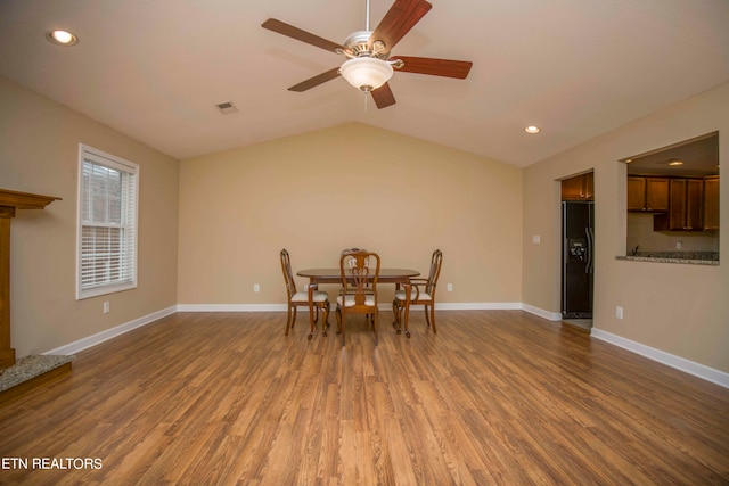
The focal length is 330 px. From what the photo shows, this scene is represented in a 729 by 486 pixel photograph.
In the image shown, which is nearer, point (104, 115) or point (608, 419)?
point (608, 419)

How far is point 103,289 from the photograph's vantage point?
12.0ft

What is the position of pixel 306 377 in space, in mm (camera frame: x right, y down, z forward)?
(-467, 1091, 2641)

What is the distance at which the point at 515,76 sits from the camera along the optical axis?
10.1 feet

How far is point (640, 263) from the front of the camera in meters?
3.30

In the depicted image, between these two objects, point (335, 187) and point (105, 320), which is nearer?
point (105, 320)

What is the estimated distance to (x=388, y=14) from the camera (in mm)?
1681

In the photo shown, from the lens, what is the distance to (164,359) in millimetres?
3047

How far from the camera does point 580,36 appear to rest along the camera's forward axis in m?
2.41

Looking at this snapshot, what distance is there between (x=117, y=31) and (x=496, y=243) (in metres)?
5.32

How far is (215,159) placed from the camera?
529cm

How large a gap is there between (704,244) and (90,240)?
8.54 m

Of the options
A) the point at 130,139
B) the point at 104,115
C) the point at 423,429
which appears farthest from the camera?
the point at 130,139

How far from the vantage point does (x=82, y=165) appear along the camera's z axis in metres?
3.30

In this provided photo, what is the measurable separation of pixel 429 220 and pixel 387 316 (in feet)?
5.77

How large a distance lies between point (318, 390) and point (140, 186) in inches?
145

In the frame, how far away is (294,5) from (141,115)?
2241 millimetres

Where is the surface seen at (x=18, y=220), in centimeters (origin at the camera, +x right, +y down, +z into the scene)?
(-287, -19, 270)

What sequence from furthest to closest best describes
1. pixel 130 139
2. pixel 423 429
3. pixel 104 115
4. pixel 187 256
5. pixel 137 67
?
pixel 187 256 → pixel 130 139 → pixel 104 115 → pixel 137 67 → pixel 423 429

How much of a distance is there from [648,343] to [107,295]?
225 inches

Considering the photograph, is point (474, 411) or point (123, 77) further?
point (123, 77)

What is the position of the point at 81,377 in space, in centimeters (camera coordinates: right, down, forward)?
(-226, 107, 260)

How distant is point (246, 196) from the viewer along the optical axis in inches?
209
